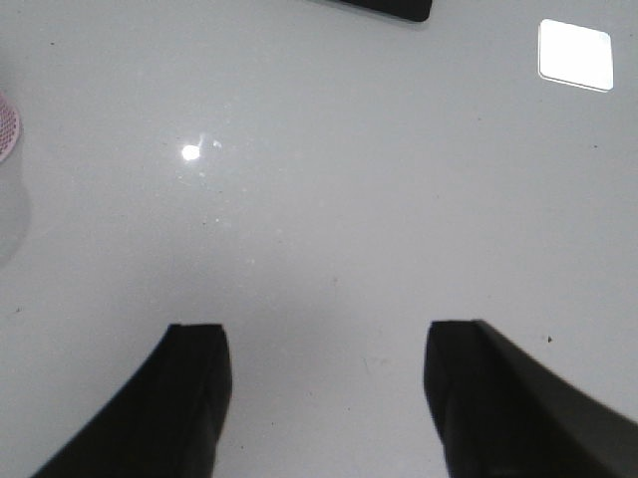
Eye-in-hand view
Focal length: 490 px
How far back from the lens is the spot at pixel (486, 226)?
36.6cm
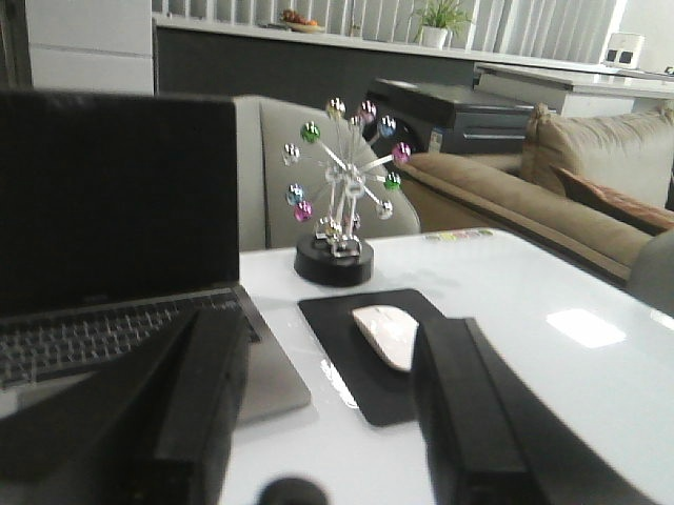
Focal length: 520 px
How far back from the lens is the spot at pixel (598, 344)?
59.9cm
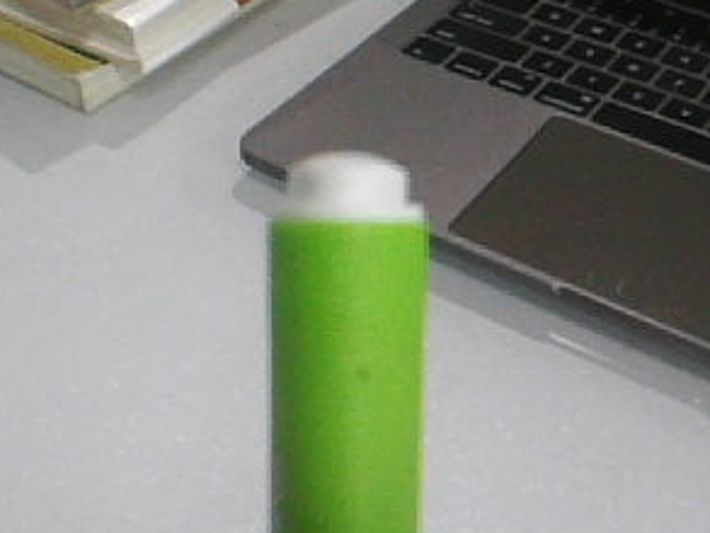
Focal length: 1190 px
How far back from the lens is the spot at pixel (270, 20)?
51.2cm
